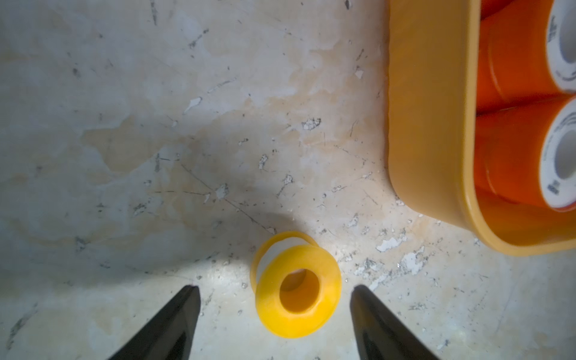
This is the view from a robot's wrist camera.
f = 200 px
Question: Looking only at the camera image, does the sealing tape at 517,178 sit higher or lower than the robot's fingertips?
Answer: Higher

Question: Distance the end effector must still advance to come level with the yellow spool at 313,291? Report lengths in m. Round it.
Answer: 0.02 meters

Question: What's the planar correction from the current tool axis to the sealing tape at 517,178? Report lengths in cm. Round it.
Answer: 16 centimeters right and 3 centimeters up

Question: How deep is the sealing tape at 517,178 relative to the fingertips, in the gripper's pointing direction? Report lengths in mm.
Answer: 59 millimeters

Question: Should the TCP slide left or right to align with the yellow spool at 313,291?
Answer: Right

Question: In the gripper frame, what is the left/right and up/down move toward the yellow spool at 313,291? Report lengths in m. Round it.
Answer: 0.02 meters right and 0.03 meters down

